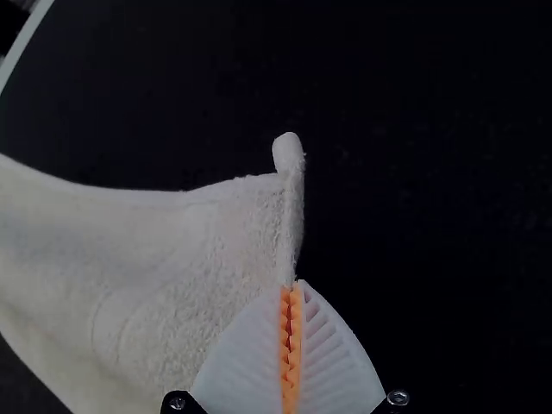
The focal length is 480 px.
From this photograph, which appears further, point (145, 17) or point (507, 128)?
point (145, 17)

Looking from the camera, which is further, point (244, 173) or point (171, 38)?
point (171, 38)

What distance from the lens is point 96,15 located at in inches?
18.90

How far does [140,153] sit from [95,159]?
59 mm

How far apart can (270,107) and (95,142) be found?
0.173 metres

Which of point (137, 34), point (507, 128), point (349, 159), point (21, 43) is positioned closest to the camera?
point (507, 128)

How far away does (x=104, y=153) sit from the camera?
13.39 inches

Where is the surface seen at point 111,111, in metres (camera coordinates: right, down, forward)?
(-0.139, -0.085, 0.359)

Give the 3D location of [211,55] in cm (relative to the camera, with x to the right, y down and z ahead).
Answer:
(-4.9, -11.1, 31.1)

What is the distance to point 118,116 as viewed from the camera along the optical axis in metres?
0.349

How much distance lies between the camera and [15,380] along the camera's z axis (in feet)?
1.050

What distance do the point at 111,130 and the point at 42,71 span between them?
273mm

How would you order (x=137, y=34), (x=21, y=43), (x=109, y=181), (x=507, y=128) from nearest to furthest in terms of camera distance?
(x=507, y=128) → (x=109, y=181) → (x=137, y=34) → (x=21, y=43)

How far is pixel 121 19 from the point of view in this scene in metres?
0.428

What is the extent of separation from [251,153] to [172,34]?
0.167 m

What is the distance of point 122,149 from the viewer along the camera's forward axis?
32.9 cm

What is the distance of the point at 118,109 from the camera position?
354 mm

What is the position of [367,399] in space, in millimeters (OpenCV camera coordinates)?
(17, 37, 88)

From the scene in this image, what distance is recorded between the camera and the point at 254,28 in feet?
0.976

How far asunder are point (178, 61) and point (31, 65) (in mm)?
380

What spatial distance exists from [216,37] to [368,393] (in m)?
0.288

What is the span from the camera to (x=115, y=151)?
0.332 m

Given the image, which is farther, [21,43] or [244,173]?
[21,43]
